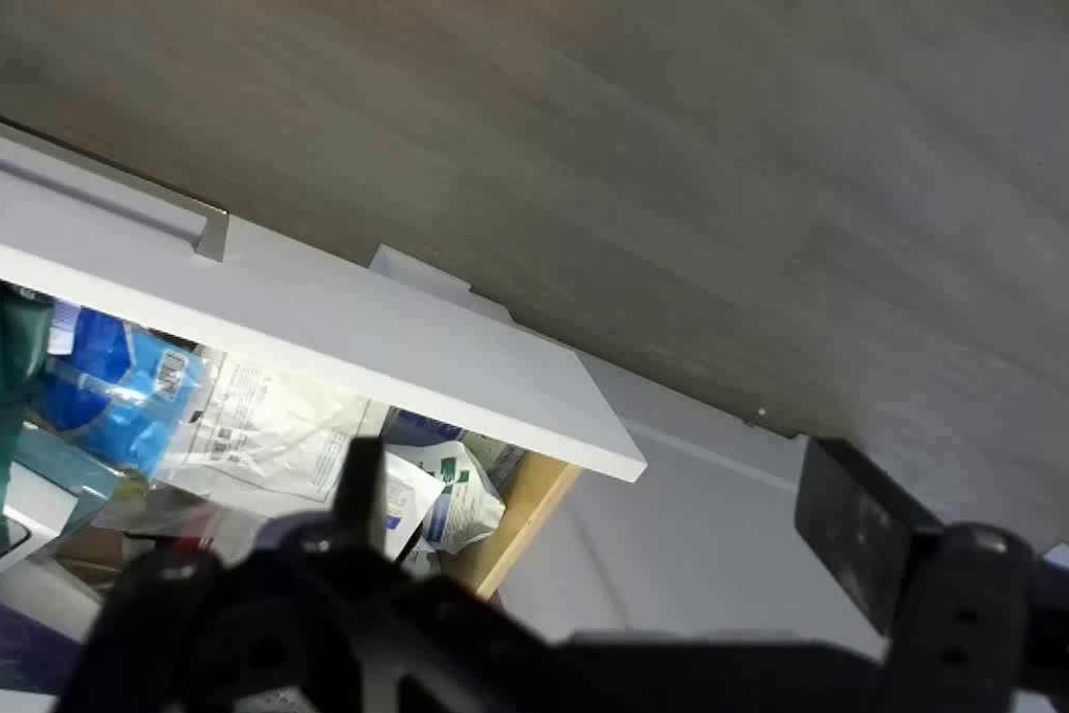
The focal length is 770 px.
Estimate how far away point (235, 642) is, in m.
0.110
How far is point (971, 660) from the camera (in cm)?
8.4
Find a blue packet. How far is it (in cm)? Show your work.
Pixel: (117, 388)
Edges: (53, 357), (179, 422)
Size in the image = sqrt((179 - 53)**2 + (422 - 357)**2) = 142 px
Actual size ~ 8.9 cm
Distance = focal length * actual size / size in the image = 770 * 8.9 / 142 = 48.3 cm
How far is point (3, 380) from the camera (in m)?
0.473
